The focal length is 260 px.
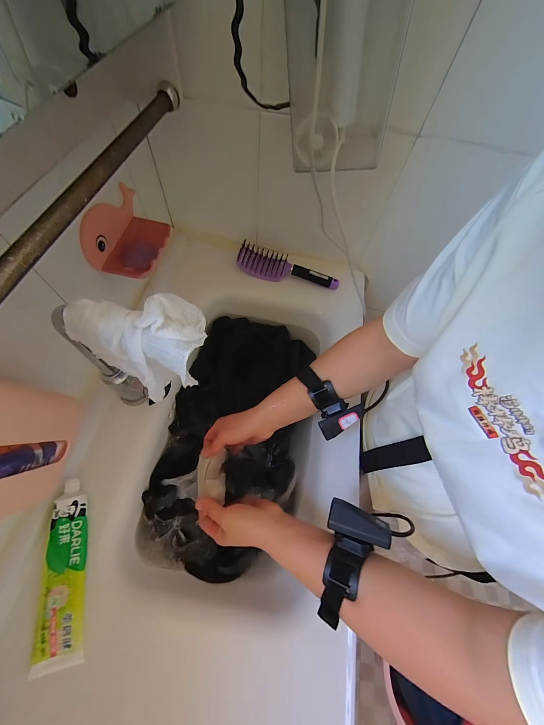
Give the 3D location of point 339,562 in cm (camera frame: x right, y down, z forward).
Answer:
(7.4, 21.9, 28.6)

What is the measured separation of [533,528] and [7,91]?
0.781 metres

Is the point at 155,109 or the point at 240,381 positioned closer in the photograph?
the point at 155,109

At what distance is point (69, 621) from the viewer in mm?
323

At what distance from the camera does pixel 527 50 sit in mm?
343

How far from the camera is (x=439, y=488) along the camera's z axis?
13.33 inches

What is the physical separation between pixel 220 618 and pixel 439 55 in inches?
30.55

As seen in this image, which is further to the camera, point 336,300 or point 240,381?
point 336,300

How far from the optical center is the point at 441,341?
0.256 metres

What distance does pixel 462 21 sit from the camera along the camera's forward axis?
0.976 feet

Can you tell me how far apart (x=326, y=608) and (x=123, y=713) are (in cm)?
27.2

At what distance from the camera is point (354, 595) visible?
266mm

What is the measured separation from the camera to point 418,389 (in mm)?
308

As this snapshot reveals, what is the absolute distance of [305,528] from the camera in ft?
1.092

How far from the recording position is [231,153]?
1.746 ft

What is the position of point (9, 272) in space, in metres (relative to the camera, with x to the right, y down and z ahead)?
(-0.206, -0.070, 0.204)

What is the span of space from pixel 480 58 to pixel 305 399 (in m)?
0.491

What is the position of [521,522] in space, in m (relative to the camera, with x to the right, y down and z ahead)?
(0.191, 0.122, 0.200)

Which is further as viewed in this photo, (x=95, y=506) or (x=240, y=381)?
(x=240, y=381)

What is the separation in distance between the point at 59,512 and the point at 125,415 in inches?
6.10

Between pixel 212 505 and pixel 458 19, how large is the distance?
660 millimetres
